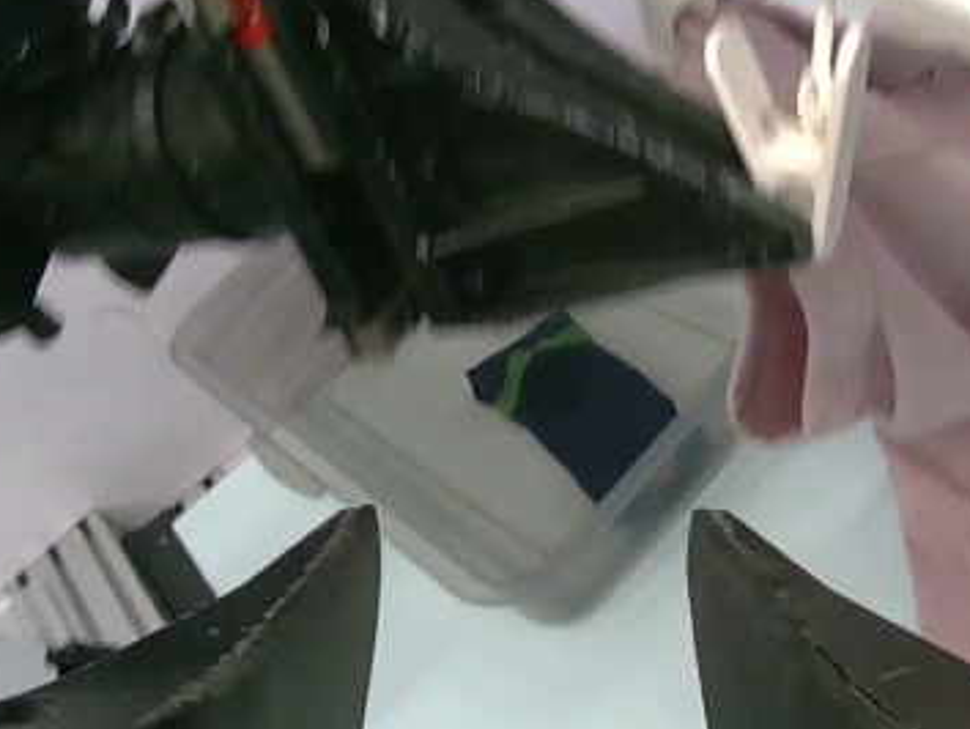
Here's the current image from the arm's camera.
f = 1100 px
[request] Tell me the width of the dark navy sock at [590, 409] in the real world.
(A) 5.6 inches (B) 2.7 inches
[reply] B
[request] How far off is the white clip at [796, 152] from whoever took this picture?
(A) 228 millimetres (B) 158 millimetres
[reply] A
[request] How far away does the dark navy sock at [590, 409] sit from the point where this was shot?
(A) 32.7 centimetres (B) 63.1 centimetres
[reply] B
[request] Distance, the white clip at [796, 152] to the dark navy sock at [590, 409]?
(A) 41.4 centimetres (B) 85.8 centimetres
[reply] A
